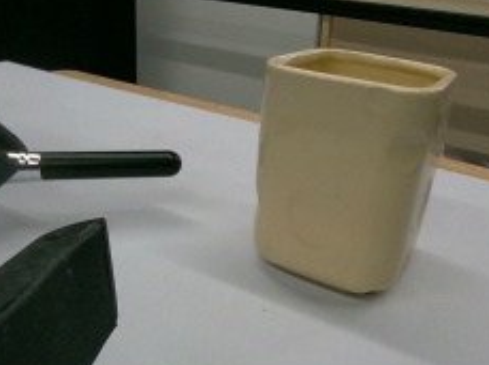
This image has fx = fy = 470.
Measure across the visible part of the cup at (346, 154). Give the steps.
True size ≈ 13.1 cm
Edges: (323, 284), (364, 53)
Size in the image = √((364 − 323)² + (284 − 53)²) = 235 px
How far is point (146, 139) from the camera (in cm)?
42.1
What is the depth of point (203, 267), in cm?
25.2
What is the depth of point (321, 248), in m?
0.229
